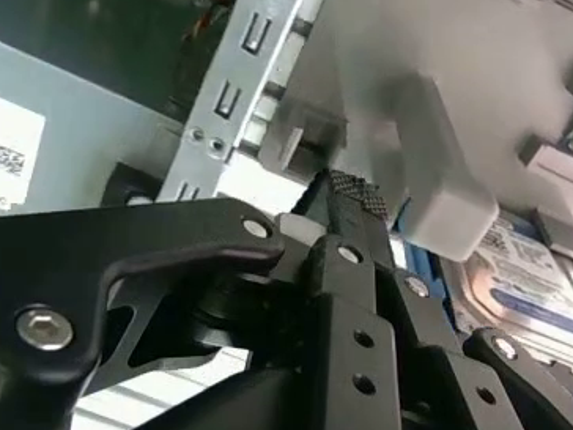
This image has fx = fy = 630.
**Question:** depth of the spot at pixel column 321, row 366
Tell me briefly.
**Answer:** Its depth is about 3.2 in.

**Question:** Tell me which of the spot at pixel column 79, row 241 and the spot at pixel column 326, row 224 sits nearer to the lens. Tell me briefly.
**Answer:** the spot at pixel column 79, row 241

**Question:** What depth would a depth sensor at the camera report for the spot at pixel column 471, row 60? Tell me briefly.
**Answer:** I'd estimate 13.6 in.

**Question:** The spot at pixel column 441, row 180 farther than the spot at pixel column 93, row 263 by? Tell me briefly.
**Answer:** About 5.8 in.

**Question:** How much distance separates the camera from the spot at pixel column 169, row 174? Tell me briefly.
**Answer:** Looks like 8.1 in.

**Question:** Estimate the real-world distance between the spot at pixel column 93, row 263 and the spot at pixel column 79, row 241. Tell me briefly.
**Answer:** The distance is about 0.2 in.

